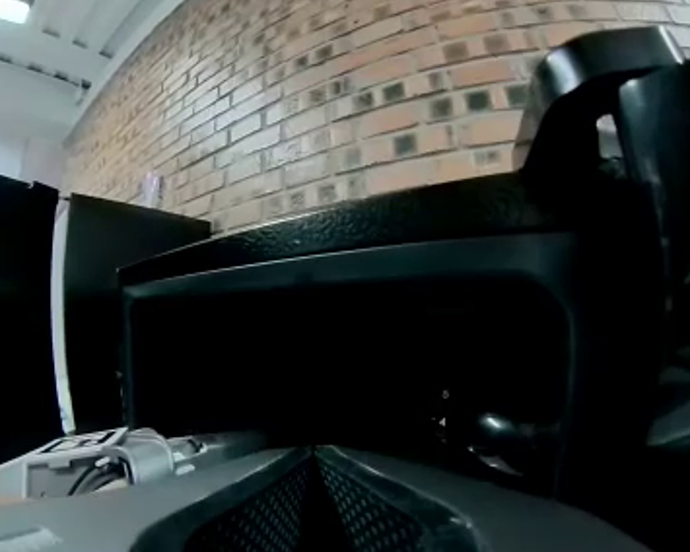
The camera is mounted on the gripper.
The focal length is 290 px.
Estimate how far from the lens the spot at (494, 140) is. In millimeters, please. 458mm
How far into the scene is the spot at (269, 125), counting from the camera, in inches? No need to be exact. 27in
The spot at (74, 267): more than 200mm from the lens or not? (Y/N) Y
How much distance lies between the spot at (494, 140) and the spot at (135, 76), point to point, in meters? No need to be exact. 1.70m
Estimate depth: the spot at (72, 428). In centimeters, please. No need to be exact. 37cm
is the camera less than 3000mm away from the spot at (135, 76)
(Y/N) Y
